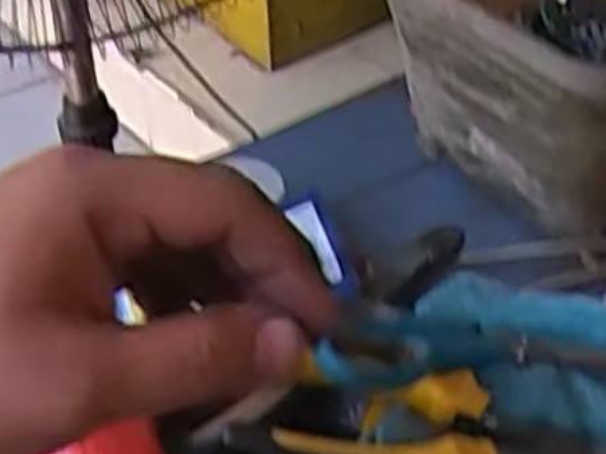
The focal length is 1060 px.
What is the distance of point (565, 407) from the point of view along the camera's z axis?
1.462 feet

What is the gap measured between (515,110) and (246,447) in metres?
0.210

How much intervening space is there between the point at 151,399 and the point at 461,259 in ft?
0.901

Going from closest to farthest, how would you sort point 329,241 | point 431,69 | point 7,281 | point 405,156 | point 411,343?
point 7,281 → point 411,343 → point 329,241 → point 431,69 → point 405,156

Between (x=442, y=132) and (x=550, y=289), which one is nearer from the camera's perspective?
(x=550, y=289)

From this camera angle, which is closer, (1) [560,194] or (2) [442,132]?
(1) [560,194]

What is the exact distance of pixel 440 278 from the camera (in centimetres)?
50.6

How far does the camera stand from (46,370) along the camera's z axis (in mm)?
265

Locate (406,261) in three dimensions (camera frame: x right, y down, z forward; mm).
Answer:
(50, 16, 506)

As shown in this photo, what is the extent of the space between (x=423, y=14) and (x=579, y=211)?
0.414 feet

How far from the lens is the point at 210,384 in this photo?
0.913 ft

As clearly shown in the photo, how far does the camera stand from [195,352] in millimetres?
273

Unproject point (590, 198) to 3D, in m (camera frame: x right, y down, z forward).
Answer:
(0.143, -0.014, 0.516)

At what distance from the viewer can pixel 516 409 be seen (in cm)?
43.4

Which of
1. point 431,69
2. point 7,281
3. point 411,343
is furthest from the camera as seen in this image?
point 431,69

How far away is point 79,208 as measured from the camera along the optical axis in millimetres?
266

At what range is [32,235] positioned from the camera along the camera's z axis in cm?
26.0

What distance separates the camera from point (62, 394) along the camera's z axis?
0.268 meters

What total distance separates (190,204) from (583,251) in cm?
30.3

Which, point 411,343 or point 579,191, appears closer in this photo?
point 411,343

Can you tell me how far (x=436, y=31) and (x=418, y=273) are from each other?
0.409ft

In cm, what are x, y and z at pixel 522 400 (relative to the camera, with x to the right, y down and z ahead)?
(9.1, 7.2, 43.9)

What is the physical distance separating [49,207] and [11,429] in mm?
56
